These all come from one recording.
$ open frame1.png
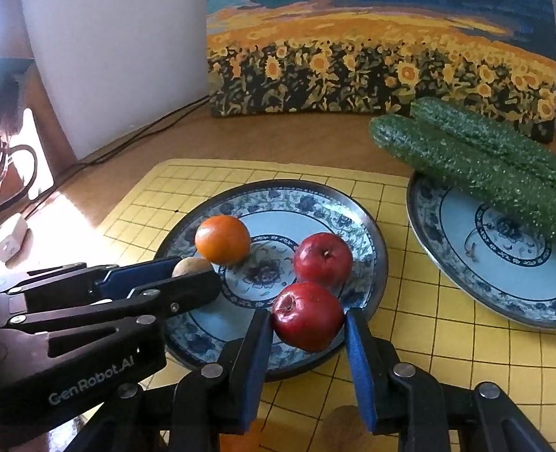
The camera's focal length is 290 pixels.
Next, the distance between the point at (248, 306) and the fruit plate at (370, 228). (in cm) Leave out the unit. 8.7
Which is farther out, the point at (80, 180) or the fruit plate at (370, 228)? point at (80, 180)
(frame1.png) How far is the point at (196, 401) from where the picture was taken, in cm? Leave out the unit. 6.3
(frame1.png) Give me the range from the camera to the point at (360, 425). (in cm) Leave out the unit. 8.8
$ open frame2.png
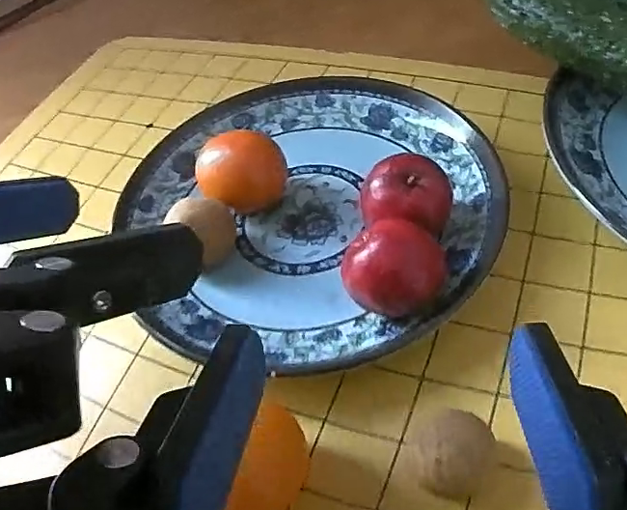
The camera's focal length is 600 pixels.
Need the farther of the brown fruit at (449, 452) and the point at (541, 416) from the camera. brown fruit at (449, 452)
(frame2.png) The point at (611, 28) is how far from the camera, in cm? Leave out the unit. 20.4
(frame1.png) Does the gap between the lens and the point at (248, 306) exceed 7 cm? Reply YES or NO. YES
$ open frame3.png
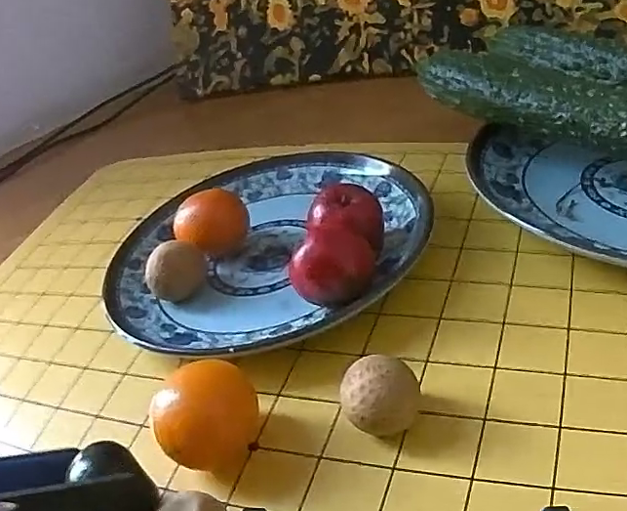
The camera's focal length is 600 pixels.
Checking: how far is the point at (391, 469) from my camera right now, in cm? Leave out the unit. 16.8
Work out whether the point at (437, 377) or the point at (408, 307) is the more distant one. point at (408, 307)
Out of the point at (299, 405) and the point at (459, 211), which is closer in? point at (299, 405)
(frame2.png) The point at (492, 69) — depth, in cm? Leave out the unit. 28.5
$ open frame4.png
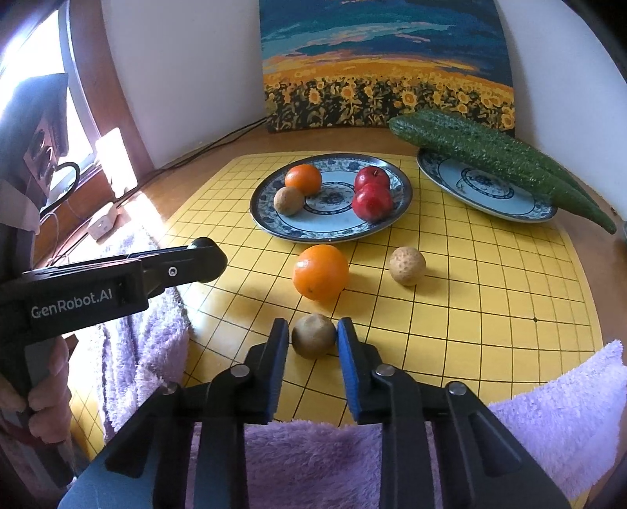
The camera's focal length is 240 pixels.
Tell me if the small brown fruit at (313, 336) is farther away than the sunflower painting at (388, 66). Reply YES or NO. NO
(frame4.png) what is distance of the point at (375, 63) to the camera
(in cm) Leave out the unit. 30.9
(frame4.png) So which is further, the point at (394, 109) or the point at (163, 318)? point at (394, 109)
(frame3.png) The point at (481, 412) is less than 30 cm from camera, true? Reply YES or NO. YES
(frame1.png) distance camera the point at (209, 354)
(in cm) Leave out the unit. 13.5
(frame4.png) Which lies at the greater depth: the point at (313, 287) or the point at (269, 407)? point at (313, 287)
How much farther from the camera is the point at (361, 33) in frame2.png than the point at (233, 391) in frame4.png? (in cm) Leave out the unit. 25.8
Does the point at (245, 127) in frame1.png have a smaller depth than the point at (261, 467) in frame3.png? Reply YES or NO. NO
